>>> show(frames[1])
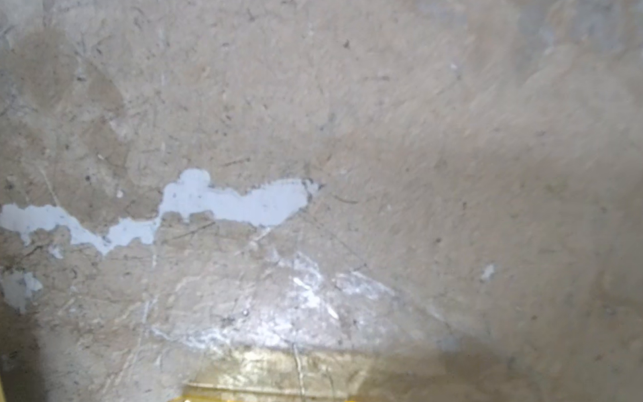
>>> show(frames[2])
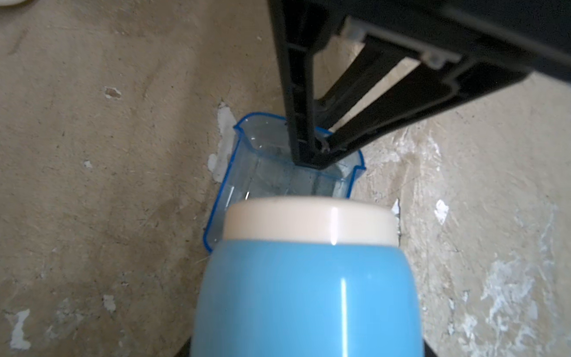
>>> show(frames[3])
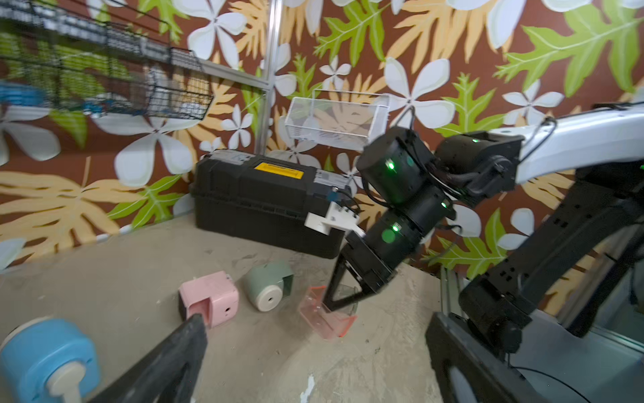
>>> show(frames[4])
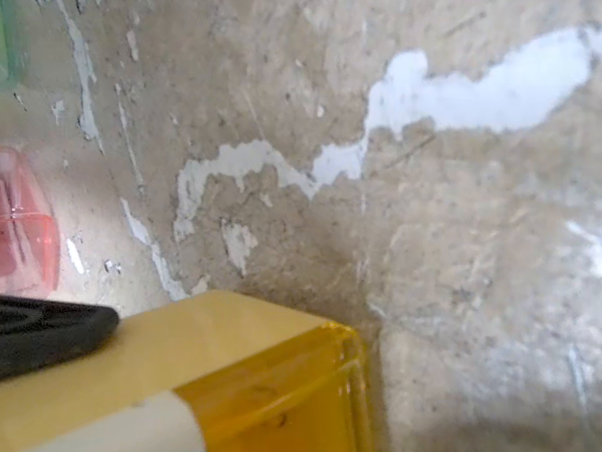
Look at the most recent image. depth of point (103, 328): 4.5 inches
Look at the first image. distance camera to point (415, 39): 3.8 inches
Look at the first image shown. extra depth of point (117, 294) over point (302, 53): 0.8 inches
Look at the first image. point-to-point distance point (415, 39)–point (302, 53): 1.0 inches
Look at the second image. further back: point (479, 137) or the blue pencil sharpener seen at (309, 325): Point (479, 137)
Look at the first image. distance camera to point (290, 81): 4.2 inches
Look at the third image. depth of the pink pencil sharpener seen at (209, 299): 14.1 inches
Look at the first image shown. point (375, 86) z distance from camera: 3.9 inches
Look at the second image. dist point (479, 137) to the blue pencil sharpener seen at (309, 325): 5.7 inches
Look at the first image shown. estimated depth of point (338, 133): 4.1 inches
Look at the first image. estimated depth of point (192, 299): 4.6 inches
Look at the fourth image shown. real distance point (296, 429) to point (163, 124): 3.6 inches
